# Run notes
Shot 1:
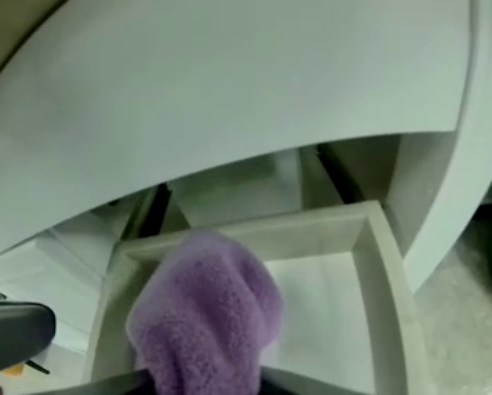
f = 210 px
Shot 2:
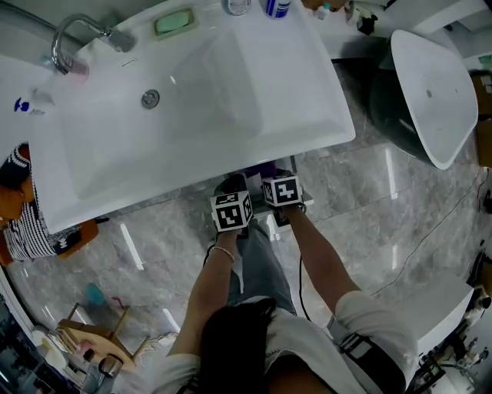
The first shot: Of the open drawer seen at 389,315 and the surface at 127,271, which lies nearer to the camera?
The open drawer seen at 389,315.

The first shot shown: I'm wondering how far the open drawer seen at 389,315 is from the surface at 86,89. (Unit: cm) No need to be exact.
Approximately 20 centimeters.

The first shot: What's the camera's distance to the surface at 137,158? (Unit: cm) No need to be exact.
Approximately 9 centimeters.

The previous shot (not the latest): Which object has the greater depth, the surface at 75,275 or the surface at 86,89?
The surface at 75,275.

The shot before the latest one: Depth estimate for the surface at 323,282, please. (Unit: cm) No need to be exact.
Approximately 18 centimeters.

